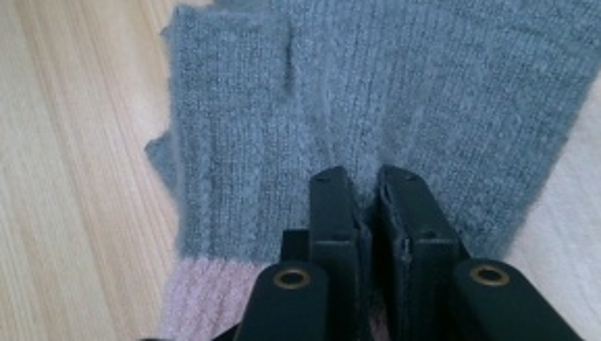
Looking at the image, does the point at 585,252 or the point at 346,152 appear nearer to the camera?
the point at 346,152

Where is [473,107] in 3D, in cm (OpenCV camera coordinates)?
(3.9, -1.4, 10.1)

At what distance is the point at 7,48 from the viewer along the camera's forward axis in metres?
0.199

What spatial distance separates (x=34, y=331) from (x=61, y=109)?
9.1 cm

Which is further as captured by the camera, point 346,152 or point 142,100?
point 142,100

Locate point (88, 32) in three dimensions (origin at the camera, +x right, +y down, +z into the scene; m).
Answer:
(-0.089, -0.058, 0.195)

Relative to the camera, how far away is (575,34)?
0.094 meters

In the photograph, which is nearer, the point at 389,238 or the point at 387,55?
the point at 389,238

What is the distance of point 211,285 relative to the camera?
11.2 cm

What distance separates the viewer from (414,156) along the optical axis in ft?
0.346

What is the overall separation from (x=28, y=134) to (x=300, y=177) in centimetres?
14.2

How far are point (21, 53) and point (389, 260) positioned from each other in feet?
0.621

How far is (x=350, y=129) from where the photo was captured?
0.106m

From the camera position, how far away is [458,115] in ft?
0.335

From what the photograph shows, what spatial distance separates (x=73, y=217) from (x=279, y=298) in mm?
150

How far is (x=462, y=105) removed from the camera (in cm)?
10.2

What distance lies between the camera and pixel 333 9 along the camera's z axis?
10.9 cm

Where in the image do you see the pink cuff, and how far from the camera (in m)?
[204,302], 0.110 m
